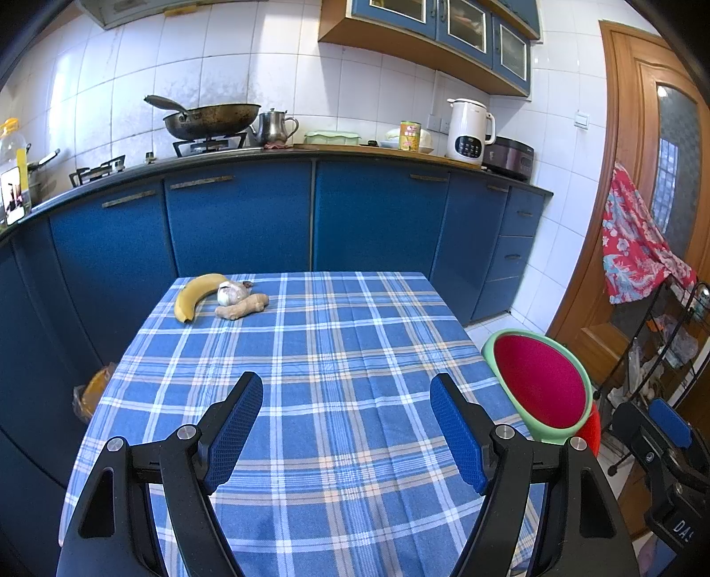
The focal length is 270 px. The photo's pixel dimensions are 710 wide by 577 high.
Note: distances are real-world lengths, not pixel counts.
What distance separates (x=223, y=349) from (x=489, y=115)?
1.25m

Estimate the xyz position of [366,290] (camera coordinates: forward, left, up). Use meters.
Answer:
(0.517, -0.033, 0.024)

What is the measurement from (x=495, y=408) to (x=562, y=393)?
0.28 metres

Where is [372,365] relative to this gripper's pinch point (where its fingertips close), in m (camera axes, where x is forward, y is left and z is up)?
(0.225, -0.032, -0.047)

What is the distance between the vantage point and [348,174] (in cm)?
67.6

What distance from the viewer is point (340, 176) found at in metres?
0.67

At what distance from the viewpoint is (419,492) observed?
21.0 cm

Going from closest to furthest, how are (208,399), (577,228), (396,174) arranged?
(208,399) < (396,174) < (577,228)

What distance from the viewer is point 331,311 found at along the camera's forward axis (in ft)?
1.48

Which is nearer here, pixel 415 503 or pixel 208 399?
pixel 415 503

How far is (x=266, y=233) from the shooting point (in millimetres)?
674

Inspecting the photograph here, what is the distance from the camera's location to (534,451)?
0.06 metres

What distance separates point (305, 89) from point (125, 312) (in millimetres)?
1066

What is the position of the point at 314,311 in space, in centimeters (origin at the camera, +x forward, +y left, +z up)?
(45.1, 5.7, -1.3)

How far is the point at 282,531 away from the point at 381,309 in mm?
366

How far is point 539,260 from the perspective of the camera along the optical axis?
1.24m

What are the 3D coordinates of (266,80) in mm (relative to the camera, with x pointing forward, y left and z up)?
(796, 332, 904)

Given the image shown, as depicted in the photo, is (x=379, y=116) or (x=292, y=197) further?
(x=379, y=116)

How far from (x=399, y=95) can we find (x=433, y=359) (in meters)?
1.28

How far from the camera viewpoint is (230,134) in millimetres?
683

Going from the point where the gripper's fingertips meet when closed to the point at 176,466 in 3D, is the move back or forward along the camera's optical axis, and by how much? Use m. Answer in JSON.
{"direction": "back", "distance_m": 0.077}

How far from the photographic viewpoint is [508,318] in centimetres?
144.7

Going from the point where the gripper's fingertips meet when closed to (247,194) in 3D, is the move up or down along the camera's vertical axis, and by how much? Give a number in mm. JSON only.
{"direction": "up", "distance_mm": 301}

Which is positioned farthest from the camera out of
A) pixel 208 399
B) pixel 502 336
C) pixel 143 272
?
pixel 143 272

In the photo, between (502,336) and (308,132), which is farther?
(308,132)

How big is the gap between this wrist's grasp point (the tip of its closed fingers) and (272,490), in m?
0.17

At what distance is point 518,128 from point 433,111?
1.732ft
